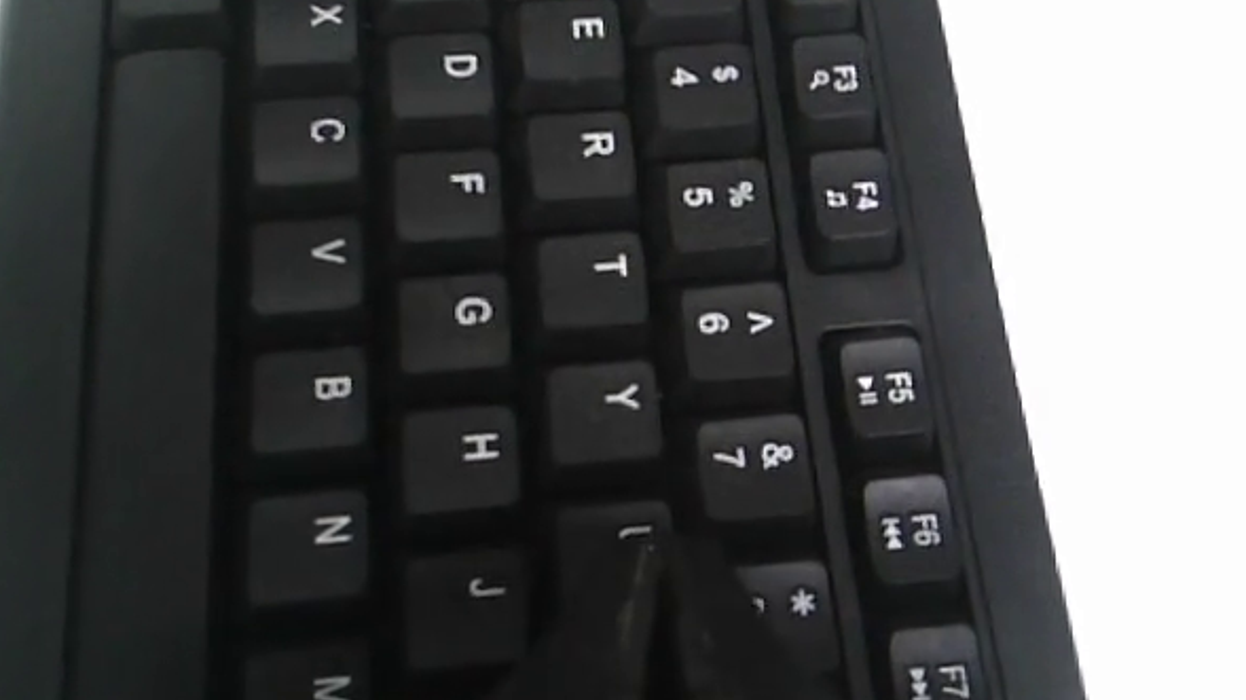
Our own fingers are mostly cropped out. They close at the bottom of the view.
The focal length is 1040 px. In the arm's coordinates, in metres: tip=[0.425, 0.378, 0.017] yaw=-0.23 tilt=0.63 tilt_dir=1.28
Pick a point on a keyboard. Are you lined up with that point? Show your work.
Keyboard: at (462, 318)
Where the gripper would land if lowered straight down: (654, 670)
Gap right in the image ≈ -0.027 m
Gap up in the image ≈ 0.045 m
Image right, in the arm's axes = (cos(yaw), sin(yaw)) = (cos(-0.23), sin(-0.23)) = (0.974, -0.228)
Image up, in the arm's axes = (-sin(yaw), cos(yaw)) = (0.228, 0.974)
Move = gap right * image right + gap up * image up = -0.027 * (0.974, -0.228) + 0.045 * (0.228, 0.974) = (-0.016, 0.050) m
Goal = tip + move = (0.425, 0.378) + (-0.016, 0.050) = (0.409, 0.428) m
Length of the move = sqrt((-0.016)^2 + 0.050^2) = 0.052 m
Lined up (within 0.02 m)? 0.052 >= 0.02, so no
